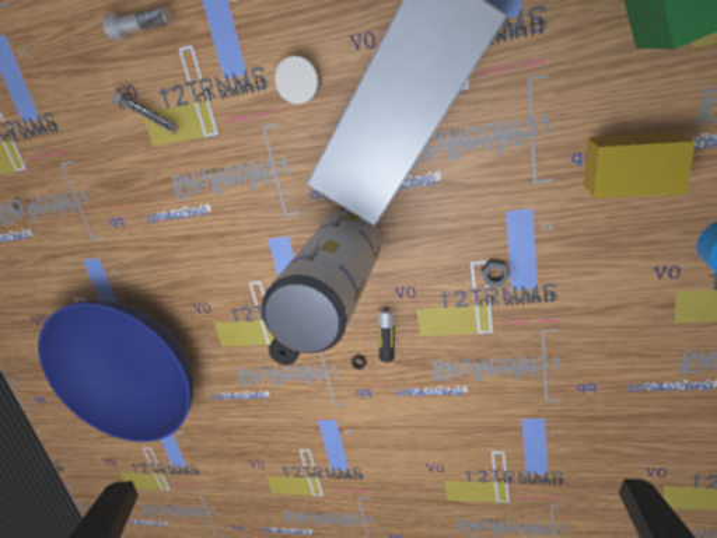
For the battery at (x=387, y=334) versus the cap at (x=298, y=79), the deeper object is the battery.
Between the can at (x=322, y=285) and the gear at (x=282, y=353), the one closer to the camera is the can.
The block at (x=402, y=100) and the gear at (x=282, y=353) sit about 0.247 metres from each other.
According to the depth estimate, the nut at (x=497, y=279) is 0.387 metres from the camera.
